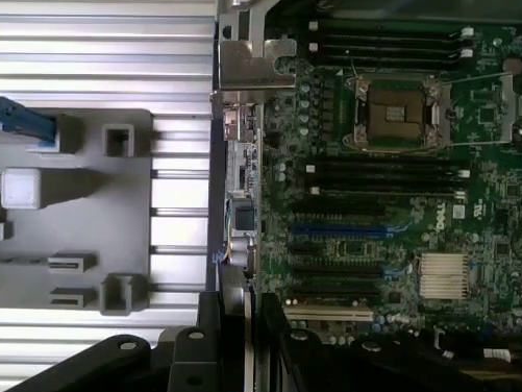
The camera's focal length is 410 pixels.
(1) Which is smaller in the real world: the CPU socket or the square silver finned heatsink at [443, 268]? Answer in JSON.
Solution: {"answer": "square silver finned heatsink"}
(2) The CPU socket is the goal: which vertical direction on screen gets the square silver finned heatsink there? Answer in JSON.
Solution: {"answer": "up"}
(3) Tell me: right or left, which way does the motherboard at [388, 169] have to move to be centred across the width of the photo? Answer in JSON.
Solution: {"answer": "left"}
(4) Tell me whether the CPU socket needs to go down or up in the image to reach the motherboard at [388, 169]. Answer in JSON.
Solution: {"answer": "down"}
